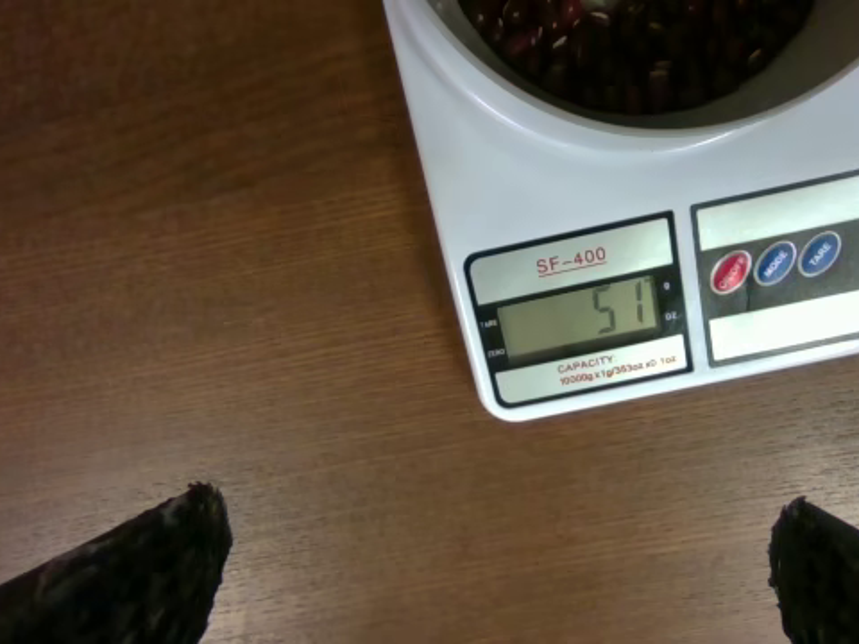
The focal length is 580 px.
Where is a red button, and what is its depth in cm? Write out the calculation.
Pixel: (734, 267)
Edges: (713, 290), (748, 255)
Apparent span = sqrt((748 - 713)**2 + (290 - 255)**2) = 49 px
True span ~ 1.6 cm
Distance = focal length * true span / apparent span = 580 * 1.6 / 49 = 18.9 cm
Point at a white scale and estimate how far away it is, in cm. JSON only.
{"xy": [671, 265], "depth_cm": 18.9}
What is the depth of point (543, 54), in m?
0.188
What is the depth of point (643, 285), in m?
0.190
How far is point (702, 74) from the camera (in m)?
0.185
